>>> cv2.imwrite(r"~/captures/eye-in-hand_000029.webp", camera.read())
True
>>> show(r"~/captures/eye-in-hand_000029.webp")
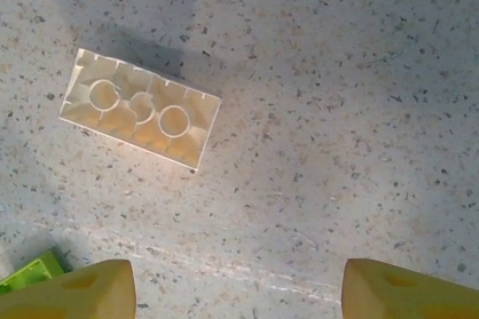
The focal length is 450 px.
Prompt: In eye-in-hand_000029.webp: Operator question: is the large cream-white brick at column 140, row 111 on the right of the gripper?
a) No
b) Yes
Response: a)

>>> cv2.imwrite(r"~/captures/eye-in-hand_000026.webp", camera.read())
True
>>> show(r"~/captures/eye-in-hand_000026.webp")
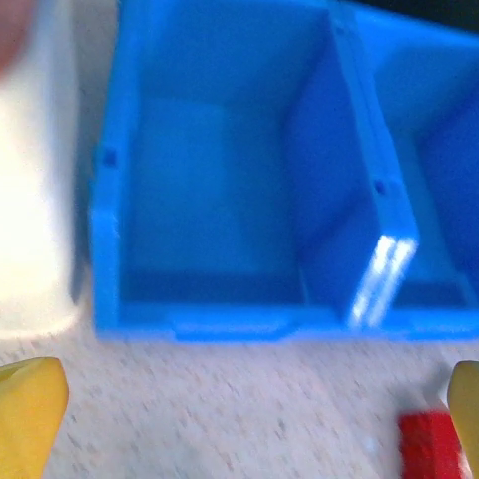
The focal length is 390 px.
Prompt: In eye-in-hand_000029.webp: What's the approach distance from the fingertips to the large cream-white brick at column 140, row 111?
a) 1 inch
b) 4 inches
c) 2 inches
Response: b)

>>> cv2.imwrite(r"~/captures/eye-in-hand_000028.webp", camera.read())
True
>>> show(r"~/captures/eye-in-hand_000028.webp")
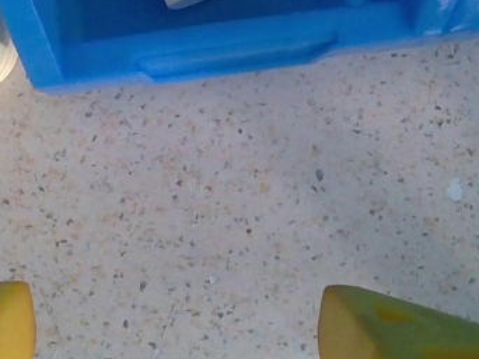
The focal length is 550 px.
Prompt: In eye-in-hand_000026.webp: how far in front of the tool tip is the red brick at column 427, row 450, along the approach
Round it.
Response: 4 inches.

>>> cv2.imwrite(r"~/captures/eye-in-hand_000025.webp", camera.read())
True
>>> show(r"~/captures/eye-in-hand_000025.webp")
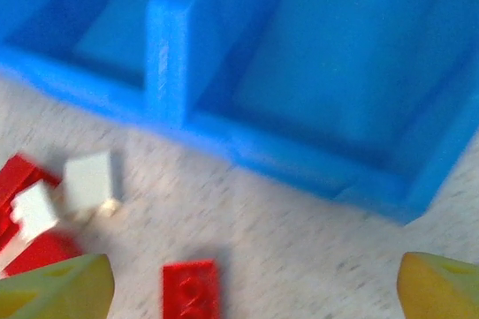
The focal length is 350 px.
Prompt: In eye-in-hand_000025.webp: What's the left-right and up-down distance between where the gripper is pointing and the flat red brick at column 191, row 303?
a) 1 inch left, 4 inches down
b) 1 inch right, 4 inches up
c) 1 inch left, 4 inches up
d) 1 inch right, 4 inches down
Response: a)

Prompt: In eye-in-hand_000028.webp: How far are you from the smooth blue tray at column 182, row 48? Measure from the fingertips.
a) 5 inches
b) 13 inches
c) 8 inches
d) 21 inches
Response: a)

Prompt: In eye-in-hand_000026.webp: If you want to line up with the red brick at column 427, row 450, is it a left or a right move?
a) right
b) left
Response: a)

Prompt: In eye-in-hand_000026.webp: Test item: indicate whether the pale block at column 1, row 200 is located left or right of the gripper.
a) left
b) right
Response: a)

